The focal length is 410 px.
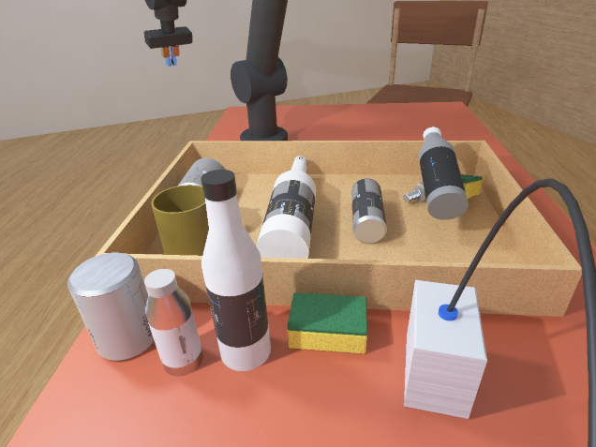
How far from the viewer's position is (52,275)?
1.68 m

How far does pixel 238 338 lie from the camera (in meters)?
0.44

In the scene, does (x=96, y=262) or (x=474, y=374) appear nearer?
(x=474, y=374)

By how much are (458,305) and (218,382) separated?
270 millimetres

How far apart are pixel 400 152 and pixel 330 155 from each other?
0.14m

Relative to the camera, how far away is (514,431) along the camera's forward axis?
1.303ft

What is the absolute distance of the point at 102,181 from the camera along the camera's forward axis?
7.830 feet

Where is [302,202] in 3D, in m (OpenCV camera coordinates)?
(0.007, -0.032, 0.639)

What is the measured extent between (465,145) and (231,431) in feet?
2.20

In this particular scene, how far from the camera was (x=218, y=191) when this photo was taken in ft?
1.18

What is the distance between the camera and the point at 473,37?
190.3cm

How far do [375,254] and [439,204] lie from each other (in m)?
0.12

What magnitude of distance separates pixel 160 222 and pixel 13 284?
4.637 feet

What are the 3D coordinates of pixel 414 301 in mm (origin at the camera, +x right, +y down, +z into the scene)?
(121, 81, 426)

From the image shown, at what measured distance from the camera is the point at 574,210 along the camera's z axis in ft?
0.71

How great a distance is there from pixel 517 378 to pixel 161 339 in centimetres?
38.5

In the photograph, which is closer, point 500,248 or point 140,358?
point 140,358

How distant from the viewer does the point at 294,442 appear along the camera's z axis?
39.6 centimetres

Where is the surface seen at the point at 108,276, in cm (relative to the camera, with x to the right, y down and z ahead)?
(-20.6, 5.8, 44.5)

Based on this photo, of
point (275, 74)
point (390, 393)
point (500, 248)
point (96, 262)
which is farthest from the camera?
point (275, 74)

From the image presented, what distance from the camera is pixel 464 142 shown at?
2.651 ft

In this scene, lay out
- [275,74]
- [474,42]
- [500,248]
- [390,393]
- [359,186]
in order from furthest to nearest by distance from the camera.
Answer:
[474,42] > [275,74] > [359,186] > [500,248] > [390,393]
